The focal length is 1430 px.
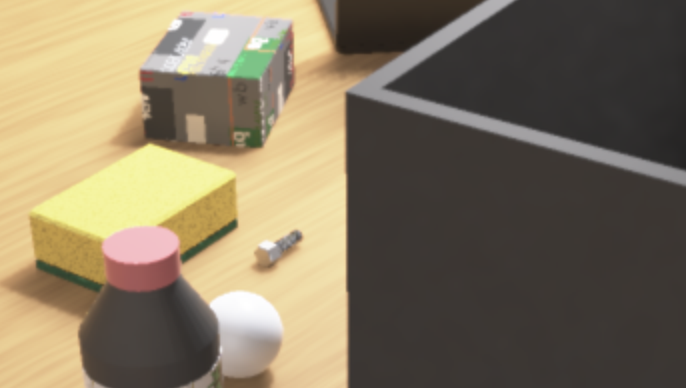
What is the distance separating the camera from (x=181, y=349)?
58.3cm

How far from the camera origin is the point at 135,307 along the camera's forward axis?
57.9 centimetres

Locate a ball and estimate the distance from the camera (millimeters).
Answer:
(247,335), 701 millimeters

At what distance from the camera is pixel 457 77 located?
552 mm

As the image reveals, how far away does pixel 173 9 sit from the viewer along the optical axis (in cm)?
116.5

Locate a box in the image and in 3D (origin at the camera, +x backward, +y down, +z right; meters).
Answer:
(219, 79), at (-0.932, -0.073, -0.078)
